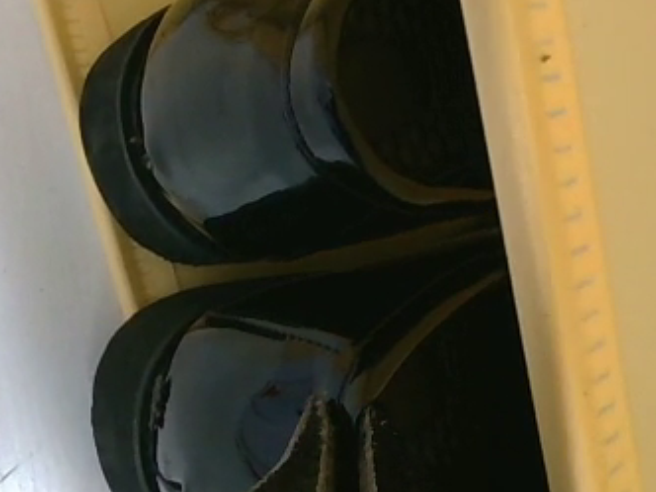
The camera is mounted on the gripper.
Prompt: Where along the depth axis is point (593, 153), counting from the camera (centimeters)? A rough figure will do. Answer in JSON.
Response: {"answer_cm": 9}

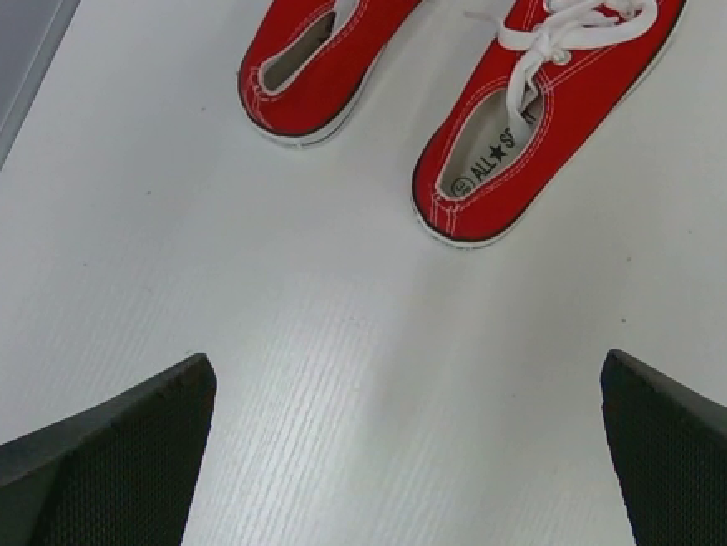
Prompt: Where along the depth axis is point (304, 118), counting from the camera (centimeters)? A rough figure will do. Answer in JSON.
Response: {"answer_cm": 34}

